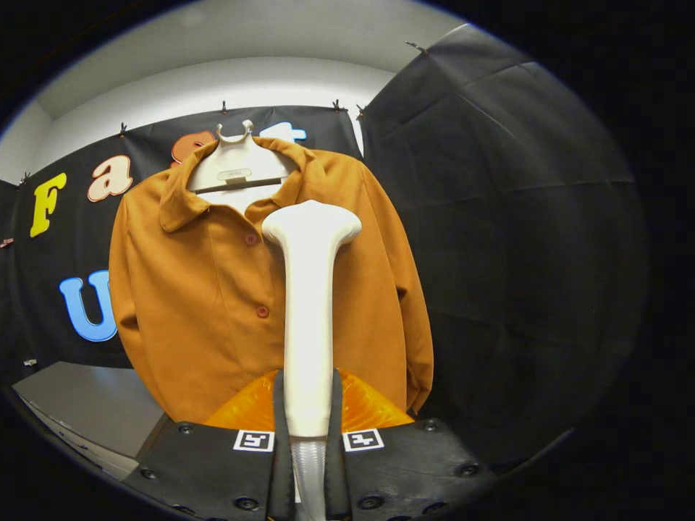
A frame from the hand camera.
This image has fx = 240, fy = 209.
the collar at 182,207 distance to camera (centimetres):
24
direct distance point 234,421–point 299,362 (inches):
2
